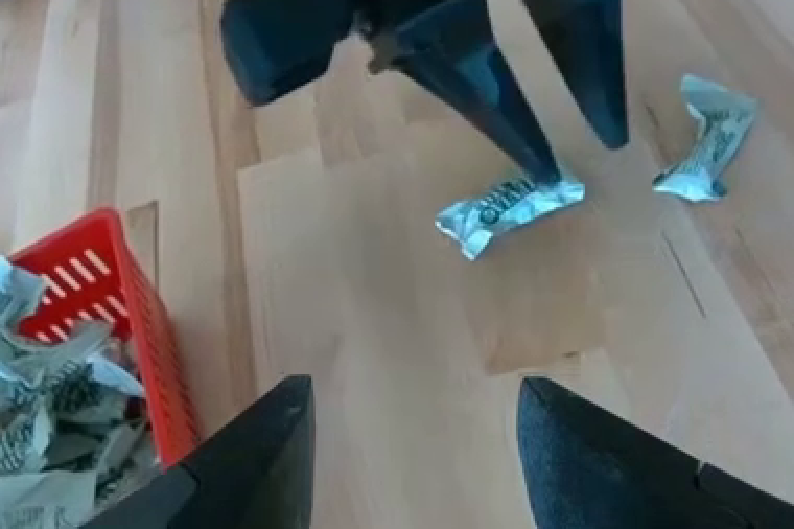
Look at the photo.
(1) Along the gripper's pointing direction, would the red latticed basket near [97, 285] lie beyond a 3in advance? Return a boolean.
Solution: true
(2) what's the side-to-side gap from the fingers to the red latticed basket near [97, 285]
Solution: 11.8cm left
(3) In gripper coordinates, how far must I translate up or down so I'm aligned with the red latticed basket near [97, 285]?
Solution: 3.8cm down
